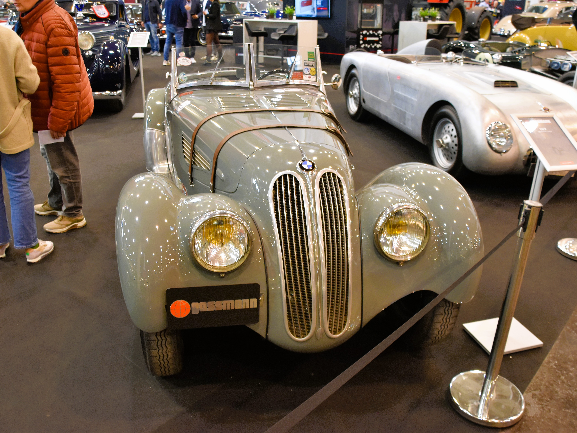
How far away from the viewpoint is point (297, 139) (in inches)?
94.9

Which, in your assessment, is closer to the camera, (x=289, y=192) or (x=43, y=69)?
(x=289, y=192)

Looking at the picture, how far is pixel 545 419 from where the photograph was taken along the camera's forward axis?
2022 mm

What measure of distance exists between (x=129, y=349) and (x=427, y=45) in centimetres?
627

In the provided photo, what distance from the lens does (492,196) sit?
437 centimetres

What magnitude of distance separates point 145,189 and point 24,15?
1.80 meters

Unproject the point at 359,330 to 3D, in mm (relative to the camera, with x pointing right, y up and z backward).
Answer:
(375, -600, -2339)

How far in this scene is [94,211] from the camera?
392 cm

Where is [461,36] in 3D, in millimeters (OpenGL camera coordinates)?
(5398, 5598, -13774)

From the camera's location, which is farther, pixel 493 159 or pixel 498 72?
pixel 498 72

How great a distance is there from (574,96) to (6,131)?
16.6 feet

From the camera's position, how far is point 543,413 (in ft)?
6.73

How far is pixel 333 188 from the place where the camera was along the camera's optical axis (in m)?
2.14

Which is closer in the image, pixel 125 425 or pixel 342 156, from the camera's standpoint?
pixel 125 425

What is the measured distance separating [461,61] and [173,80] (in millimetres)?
3976

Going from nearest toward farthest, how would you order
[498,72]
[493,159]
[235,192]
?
1. [235,192]
2. [493,159]
3. [498,72]

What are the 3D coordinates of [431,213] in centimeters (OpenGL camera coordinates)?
(70, 1, -216)

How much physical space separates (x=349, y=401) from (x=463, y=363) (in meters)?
0.68

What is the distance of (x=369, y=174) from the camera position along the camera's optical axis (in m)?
4.87

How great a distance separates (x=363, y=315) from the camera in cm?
205

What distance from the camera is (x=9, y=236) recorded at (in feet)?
10.6

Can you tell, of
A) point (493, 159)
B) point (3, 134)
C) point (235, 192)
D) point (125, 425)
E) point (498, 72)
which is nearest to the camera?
point (125, 425)

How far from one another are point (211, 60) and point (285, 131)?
1.58 metres
